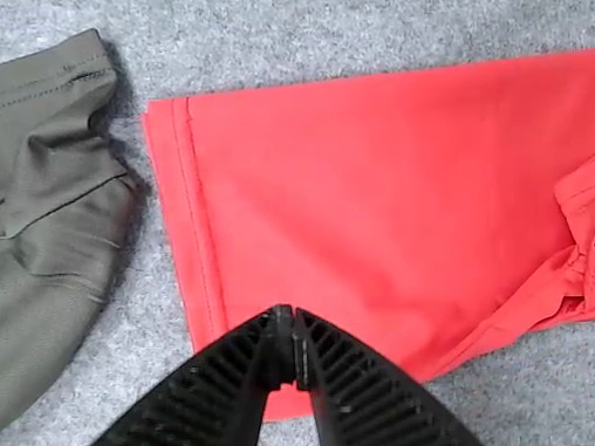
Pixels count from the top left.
The image puts the red shirt seen at (398, 192) at a depth of 10.2 in.
The distance separating the red shirt seen at (398, 192) and the olive shirt seen at (25, 227) is roughly 7.0 in.
The estimated depth of the olive shirt seen at (25, 227) from the camera is 9.9 in.
The front-to-back separation from the spot at pixel (380, 424) back to the spot at pixel (431, 231) is 6.8 in.
The range from the camera to the spot at pixel (250, 233) is 10.2 in.
From the lens, the spot at pixel (325, 18) is about 10.3 in away.
